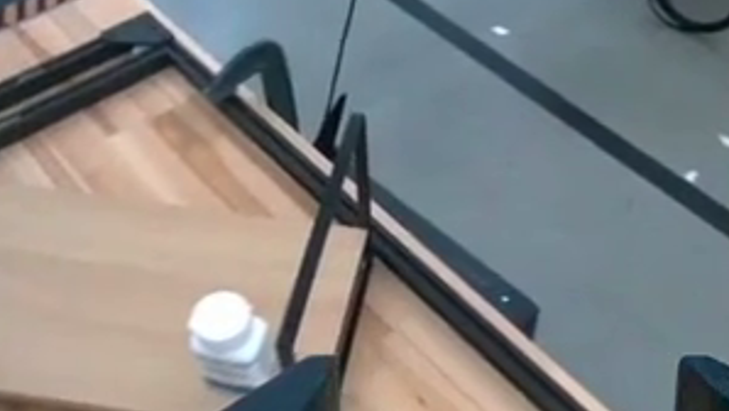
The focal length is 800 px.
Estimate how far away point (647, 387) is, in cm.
161.4
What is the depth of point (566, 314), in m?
1.720
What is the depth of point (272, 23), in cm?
233.0
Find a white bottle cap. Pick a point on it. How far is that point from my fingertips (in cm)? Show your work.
Where the fingertips would meet: at (517, 383), depth ≈ 10.9 cm
White bottle cap: at (221, 326), depth ≈ 53.1 cm
Forward = object depth - fingertip depth = 53.1 - 10.9 = 42.2 cm
Right of the fingertips ≈ -15.6 cm
Down from the fingertips ≈ 3.4 cm
Total distance = √(forward² + right² + down²) = √(42.2² + (-15.6)² + 3.4²) = 45.1 cm
